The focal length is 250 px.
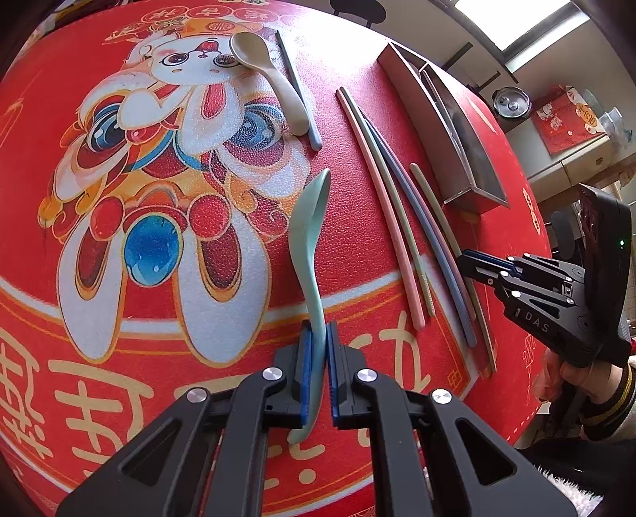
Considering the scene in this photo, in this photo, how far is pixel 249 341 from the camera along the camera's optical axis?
11.8 cm

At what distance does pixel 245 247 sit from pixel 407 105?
262mm

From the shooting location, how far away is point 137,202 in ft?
0.36

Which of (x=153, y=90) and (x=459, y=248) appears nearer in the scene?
(x=153, y=90)

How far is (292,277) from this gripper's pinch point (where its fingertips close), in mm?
31

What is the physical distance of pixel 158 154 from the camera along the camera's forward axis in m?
0.12

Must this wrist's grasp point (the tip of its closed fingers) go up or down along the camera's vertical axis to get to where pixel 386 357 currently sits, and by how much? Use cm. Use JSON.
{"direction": "down", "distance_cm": 2.5}

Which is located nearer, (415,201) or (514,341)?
(415,201)

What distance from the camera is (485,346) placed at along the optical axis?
19.1cm

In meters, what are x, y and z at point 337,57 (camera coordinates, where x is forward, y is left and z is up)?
(0.227, -0.027, 0.262)

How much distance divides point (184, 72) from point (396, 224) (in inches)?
8.78

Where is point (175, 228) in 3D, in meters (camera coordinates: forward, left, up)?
(0.116, 0.076, 0.019)

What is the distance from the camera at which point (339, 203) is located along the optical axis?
6.34 inches

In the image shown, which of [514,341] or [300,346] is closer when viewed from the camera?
[300,346]

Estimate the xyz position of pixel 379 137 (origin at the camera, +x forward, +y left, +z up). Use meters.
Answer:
(0.196, -0.057, 0.116)

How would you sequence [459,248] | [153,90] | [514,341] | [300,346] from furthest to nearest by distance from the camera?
[514,341] > [459,248] > [153,90] > [300,346]

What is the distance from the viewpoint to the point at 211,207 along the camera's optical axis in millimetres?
127

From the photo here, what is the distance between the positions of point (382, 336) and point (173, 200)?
0.15 meters

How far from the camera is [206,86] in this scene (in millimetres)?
146

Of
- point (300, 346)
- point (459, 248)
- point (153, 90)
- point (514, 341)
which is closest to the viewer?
point (300, 346)

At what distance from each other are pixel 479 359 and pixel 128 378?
10.66 inches

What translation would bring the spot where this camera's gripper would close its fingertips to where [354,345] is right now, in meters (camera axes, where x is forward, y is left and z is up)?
(0.009, -0.023, -0.013)

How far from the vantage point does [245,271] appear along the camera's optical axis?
0.13 m

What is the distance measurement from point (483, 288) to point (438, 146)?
0.15 metres

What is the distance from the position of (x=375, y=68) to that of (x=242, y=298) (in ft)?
1.13

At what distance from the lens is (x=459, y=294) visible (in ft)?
0.59

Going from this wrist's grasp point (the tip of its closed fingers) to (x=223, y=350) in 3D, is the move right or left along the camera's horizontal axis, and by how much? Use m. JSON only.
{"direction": "left", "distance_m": 0.046}
